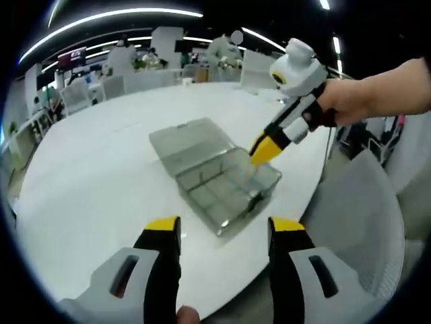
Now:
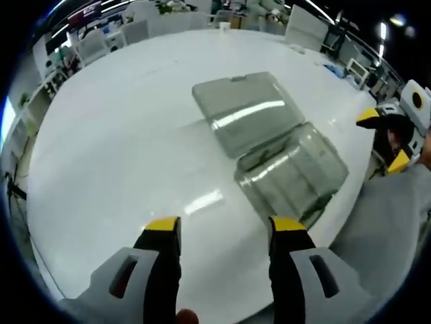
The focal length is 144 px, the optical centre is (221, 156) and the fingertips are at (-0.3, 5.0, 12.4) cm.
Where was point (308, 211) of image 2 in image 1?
[245, 211]
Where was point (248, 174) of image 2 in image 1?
[190, 192]
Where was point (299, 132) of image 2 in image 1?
[231, 156]
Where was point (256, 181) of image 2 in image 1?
[197, 196]
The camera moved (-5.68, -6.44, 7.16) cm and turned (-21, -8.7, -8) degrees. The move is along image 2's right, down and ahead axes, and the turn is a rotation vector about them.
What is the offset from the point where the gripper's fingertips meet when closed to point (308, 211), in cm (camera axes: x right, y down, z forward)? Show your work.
Same point in image 1: (245, 211)
Lens distortion: too large to triangulate
Estimated depth ≈ 17.3 cm
Right of the camera ≈ 13.0 cm
Down from the camera ≈ 8.1 cm
Offset = (right, down, depth) - fingertips = (13.0, 8.1, 17.3) - (-0.3, 5.0, 12.4) = (13.3, 3.1, 4.9) cm
Would closing now pinch that exact spot? no
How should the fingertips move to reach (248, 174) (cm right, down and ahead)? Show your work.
Same point in image 1: (190, 192)
Lens distortion: small
With the camera's turn undone = (190, 192) rotated by (21, 8.7, 8) degrees = (212, 135)
Disparity in y = 135 - 174 = -39 px
Pixels from centre = 135 - 156 = -21 px
Depth = (focal length · move down - pixels from centre · move ahead) / disparity = (144 · (-6.44) - (-21) · 7.16) / (-39) = (-927.36 - (-150.36)) / (-39) = -777 / (-39) = 19.9 cm
Right of the camera = (x - centre x) · depth / focal length = (248 - 221) · 19.9 / 144 = 3.7 cm
Down from the camera = (y - centre y) · depth / focal length = (174 - 156) · 19.9 / 144 = 2.5 cm
Offset = (right, down, depth) - fingertips = (3.7, 2.5, 19.9) - (-0.3, 5.0, 12.4) = (4.0, -2.5, 7.5) cm
Would closing now pinch that exact spot? no
